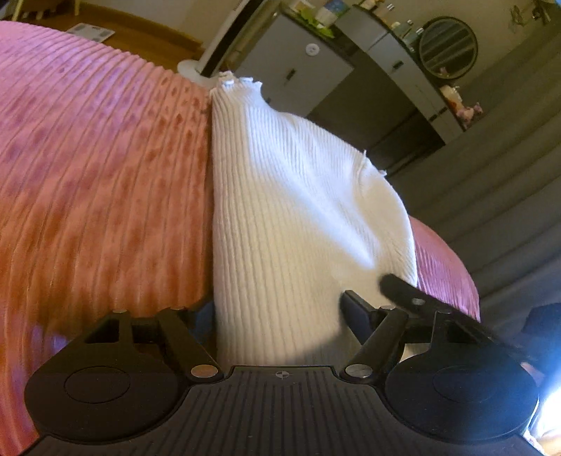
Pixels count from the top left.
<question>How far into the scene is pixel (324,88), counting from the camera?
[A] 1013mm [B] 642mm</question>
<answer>A</answer>
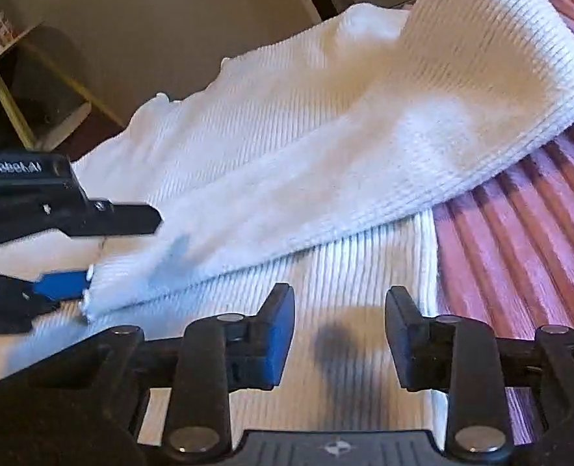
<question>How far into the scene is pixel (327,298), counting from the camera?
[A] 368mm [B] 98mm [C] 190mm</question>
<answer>C</answer>
